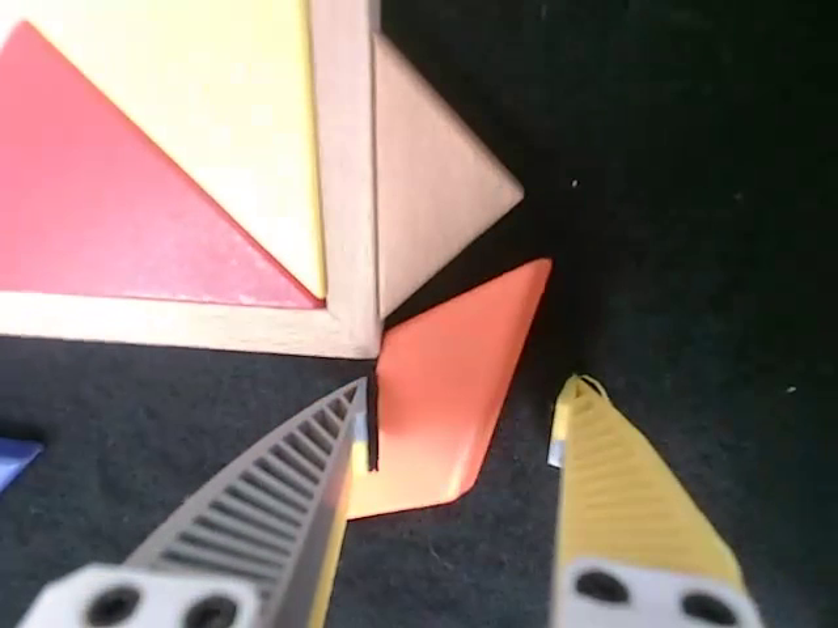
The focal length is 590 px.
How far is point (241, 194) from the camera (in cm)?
11.0
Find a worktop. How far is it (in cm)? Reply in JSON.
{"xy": [681, 196], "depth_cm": 10.2}
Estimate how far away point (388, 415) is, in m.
0.12
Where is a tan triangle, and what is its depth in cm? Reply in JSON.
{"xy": [426, 177], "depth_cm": 10.4}
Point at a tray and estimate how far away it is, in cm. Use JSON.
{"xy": [343, 196], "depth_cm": 10.7}
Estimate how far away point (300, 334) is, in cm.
12.0
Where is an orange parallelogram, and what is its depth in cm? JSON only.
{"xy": [452, 380], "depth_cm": 11.8}
